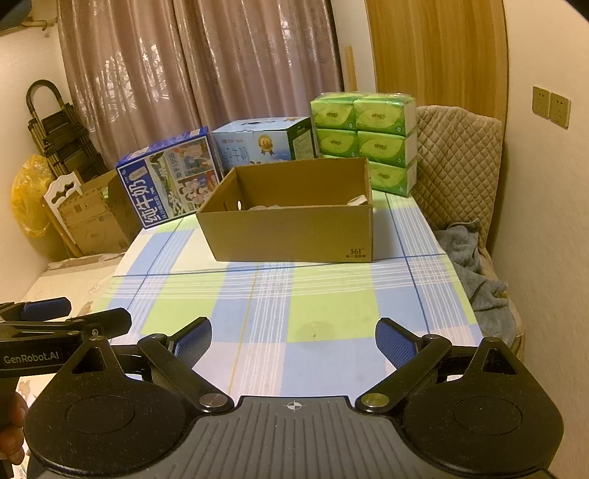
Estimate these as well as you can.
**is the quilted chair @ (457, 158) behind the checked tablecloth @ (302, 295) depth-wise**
Yes.

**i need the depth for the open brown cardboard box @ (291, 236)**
0.500 meters.

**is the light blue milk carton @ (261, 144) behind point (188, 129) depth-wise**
No.

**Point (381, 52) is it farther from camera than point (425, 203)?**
No.

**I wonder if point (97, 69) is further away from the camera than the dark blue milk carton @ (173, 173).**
Yes.

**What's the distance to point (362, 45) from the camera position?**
0.691 meters.

